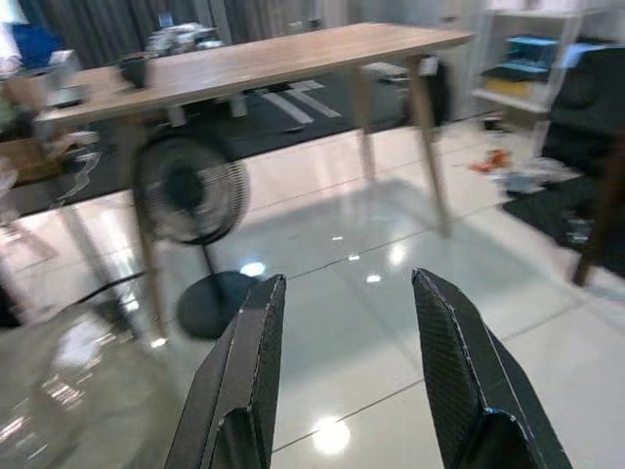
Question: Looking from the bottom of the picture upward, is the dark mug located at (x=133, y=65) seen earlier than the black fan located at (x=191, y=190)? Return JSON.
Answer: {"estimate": "no"}

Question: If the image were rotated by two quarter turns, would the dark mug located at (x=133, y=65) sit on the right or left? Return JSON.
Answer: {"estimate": "right"}

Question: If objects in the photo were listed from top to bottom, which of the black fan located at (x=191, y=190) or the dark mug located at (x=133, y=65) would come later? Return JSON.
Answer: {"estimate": "the black fan"}

